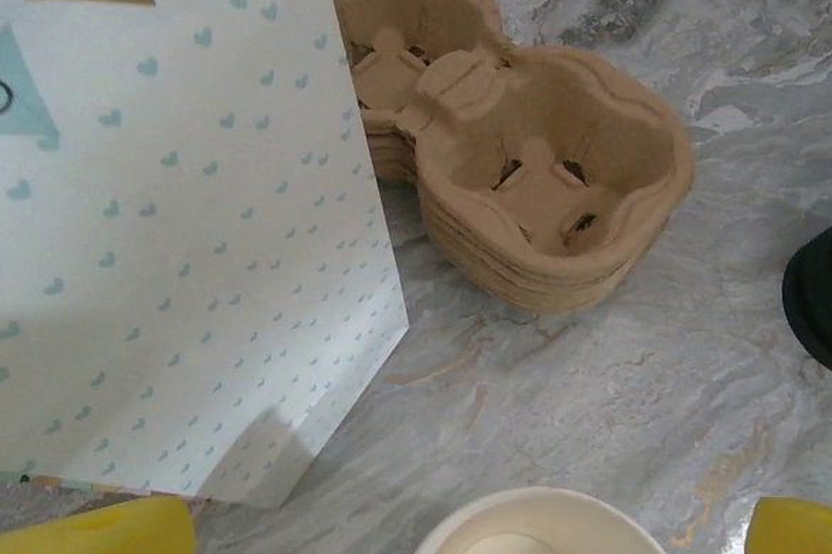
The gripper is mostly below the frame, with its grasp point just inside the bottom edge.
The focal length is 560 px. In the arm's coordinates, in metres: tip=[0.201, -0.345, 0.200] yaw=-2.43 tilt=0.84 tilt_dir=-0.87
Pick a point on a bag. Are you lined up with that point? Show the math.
Bag: pixel (171, 220)
Where the gripper would land, going straight down: (465, 545)
Offset right in the picture ≈ -0.059 m
Offset up in the picture ≈ 0.057 m
Picture right, in the arm's axes = (cos(yaw), sin(yaw)) = (cos(-2.43), sin(-2.43)) = (-0.757, -0.653)
Picture up, in the arm's axes = (-sin(yaw), cos(yaw)) = (0.653, -0.757)
Move = offset right * picture right + offset up * picture up = -0.059 * (-0.757, -0.653) + 0.057 * (0.653, -0.757) = (0.082, -0.005) m
Goal = tip + move = (0.201, -0.345) + (0.082, -0.005) = (0.283, -0.350) m
Distance to move = sqrt(0.082^2 + (-0.005)^2) = 0.082 m
Lined up (within 0.02 m)? 0.082 >= 0.02, so no
